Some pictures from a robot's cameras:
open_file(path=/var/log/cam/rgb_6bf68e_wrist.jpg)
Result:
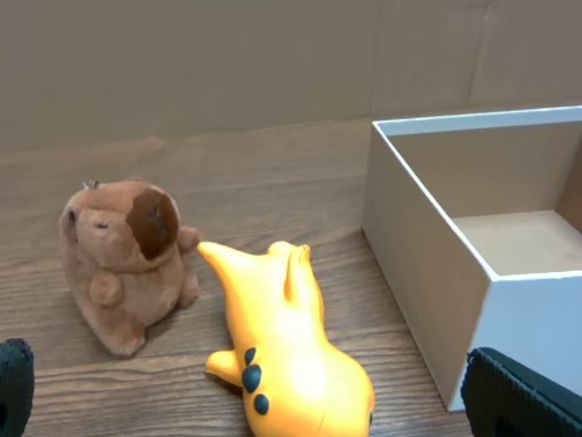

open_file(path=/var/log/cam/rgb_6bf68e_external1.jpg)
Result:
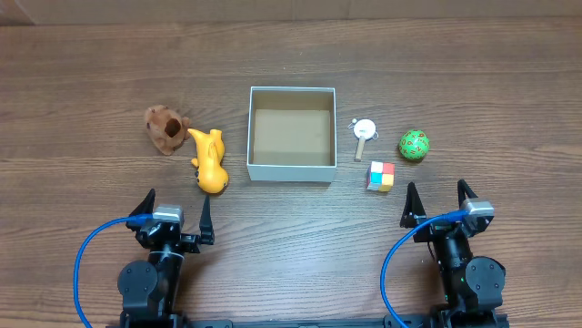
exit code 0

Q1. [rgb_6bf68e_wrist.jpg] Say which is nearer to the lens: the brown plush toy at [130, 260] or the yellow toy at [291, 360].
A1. The yellow toy.

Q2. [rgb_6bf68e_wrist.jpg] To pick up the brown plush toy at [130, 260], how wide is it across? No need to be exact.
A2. 9 cm.

